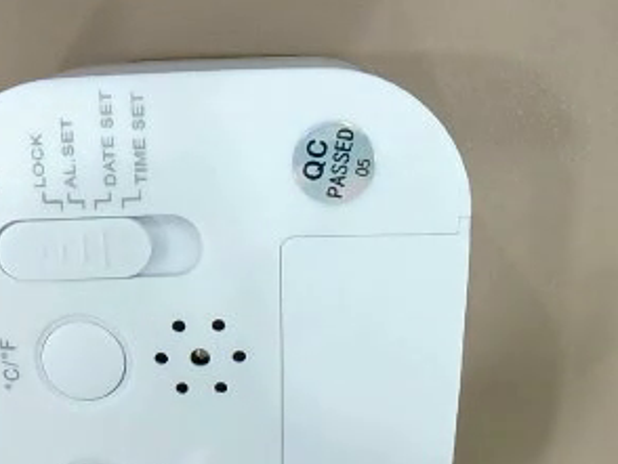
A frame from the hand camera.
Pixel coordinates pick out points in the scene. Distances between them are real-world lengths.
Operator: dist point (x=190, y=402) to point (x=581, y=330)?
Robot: ~3.6 inches
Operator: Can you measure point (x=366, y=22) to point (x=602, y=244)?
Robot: ~2.5 inches
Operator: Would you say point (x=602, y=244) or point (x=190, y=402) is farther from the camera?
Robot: point (x=602, y=244)
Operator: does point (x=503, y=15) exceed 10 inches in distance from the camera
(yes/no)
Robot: no
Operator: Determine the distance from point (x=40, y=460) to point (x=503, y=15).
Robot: ~4.3 inches
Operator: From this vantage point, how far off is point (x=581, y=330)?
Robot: ~5.9 inches
